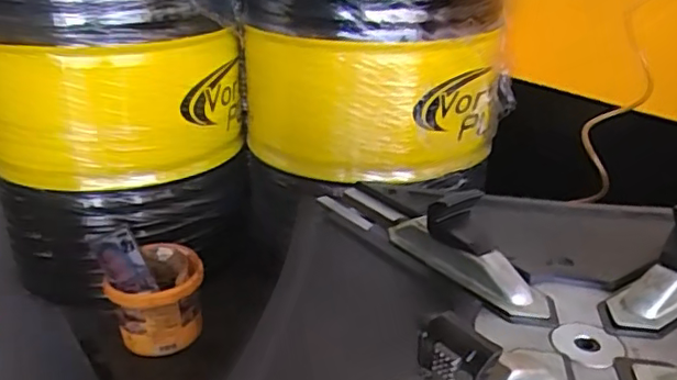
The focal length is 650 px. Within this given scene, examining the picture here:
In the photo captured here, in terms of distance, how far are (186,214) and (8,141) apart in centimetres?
35.8

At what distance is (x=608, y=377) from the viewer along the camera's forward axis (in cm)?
49.9

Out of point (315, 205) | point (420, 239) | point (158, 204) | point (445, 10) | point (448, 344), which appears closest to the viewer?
point (448, 344)

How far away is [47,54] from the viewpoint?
3.704 feet

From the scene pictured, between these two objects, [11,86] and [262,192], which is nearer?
[11,86]

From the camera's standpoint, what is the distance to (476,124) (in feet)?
4.35

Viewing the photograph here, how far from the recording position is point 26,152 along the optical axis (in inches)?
47.91

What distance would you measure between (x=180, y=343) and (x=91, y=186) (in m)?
0.35

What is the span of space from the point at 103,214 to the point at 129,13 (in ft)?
1.29

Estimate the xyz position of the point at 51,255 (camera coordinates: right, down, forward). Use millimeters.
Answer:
(-586, 133, 1318)

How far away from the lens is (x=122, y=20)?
113.2 centimetres

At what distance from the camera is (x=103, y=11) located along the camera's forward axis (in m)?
1.11

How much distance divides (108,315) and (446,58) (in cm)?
86.9

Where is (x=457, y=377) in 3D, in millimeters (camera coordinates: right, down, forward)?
(76, 119, 411)

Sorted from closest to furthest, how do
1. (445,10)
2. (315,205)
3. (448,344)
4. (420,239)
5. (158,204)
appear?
(448,344)
(420,239)
(315,205)
(445,10)
(158,204)

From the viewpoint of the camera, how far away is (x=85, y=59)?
1148 millimetres

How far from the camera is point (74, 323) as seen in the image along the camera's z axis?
141.3 cm

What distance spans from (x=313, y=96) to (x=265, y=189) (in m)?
0.53

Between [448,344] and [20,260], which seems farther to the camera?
[20,260]

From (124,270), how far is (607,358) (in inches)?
35.71

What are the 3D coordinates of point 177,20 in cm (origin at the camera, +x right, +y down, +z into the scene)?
(-29.4, -31.0, 118.0)

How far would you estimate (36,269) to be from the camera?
4.433ft

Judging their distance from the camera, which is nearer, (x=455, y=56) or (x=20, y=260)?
(x=455, y=56)
